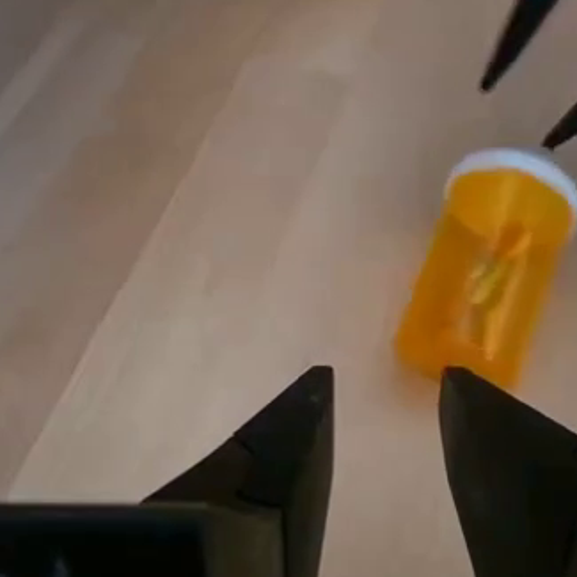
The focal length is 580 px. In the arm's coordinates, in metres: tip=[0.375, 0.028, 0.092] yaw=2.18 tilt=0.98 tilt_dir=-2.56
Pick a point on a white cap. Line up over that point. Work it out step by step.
White cap: at (529, 162)
Going straight down, the gripper lands at: (356, 520)
Offset right in the image ≈ 0.055 m
Offset up in the image ≈ 0.097 m
Image right, in the arm's axes = (cos(yaw), sin(yaw)) = (cos(2.18), sin(2.18)) = (-0.572, 0.820)
Image up, in the arm's axes = (-sin(yaw), cos(yaw)) = (-0.820, -0.572)
Move = offset right × image right + offset up × image up = 0.055 × (-0.572, 0.820) + 0.097 × (-0.820, -0.572) = (-0.111, -0.010) m
Goal = tip + move = (0.375, 0.028) + (-0.111, -0.010) = (0.264, 0.018) m
Length of the move = √((-0.111)² + (-0.010)²) = 0.111 m
Lined up already (within 0.02 m)? 0.111 ≥ 0.02, so no
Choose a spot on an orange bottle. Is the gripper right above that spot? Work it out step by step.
Orange bottle: at (513, 201)
Going straight down, the gripper lands at: (356, 520)
Offset right in the image ≈ 0.050 m
Offset up in the image ≈ 0.088 m
Image right, in the arm's axes = (cos(yaw), sin(yaw)) = (cos(2.18), sin(2.18)) = (-0.572, 0.820)
Image up, in the arm's axes = (-sin(yaw), cos(yaw)) = (-0.820, -0.572)
Move = offset right × image right + offset up × image up = 0.050 × (-0.572, 0.820) + 0.088 × (-0.820, -0.572) = (-0.101, -0.009) m
Goal = tip + move = (0.375, 0.028) + (-0.101, -0.009) = (0.274, 0.019) m
Length of the move = √((-0.101)² + (-0.009)²) = 0.101 m
Lined up (within 0.02 m)? 0.101 ≥ 0.02, so no
